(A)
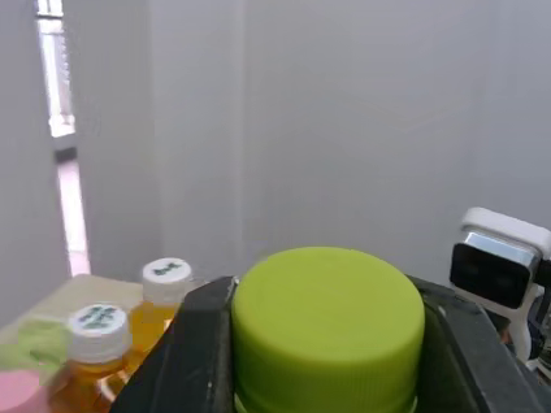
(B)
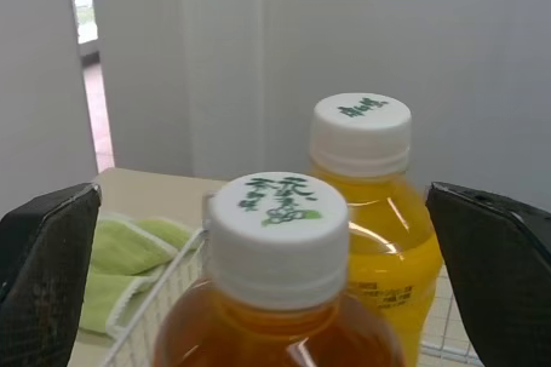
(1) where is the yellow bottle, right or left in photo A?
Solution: Left
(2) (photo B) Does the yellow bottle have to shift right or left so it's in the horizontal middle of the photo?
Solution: Left
